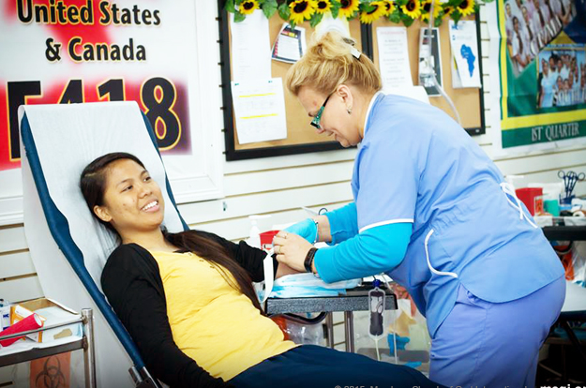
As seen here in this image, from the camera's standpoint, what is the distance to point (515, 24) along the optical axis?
445 cm

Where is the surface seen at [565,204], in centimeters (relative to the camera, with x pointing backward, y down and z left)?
(-401, 6, -154)

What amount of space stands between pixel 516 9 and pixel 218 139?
92.9 inches

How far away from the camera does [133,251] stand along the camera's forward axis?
6.78 ft

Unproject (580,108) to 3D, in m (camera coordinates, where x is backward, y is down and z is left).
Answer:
(-4.95, -0.60, -2.01)

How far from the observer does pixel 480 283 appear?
177 centimetres

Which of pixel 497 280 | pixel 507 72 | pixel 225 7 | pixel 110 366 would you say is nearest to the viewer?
pixel 497 280

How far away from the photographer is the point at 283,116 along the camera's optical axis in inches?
131

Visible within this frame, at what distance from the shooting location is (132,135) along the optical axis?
2499 millimetres

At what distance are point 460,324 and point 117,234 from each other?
45.5 inches

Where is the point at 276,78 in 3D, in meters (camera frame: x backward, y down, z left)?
(-3.32, -0.54, 0.08)

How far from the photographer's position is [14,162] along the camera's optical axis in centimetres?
258

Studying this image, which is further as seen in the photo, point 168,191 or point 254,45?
point 254,45

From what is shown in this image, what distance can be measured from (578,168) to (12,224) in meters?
3.84

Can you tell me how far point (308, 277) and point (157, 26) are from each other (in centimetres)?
132

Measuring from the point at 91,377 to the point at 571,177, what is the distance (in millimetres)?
3191

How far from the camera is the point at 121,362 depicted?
84.2 inches

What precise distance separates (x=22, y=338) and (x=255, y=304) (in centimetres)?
69

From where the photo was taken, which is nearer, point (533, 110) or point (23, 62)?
point (23, 62)

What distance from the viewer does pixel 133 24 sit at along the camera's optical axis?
2853 millimetres

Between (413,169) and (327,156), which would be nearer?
(413,169)

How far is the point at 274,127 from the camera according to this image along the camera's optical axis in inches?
130

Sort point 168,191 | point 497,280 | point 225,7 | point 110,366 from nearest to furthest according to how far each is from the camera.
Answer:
1. point 497,280
2. point 110,366
3. point 168,191
4. point 225,7
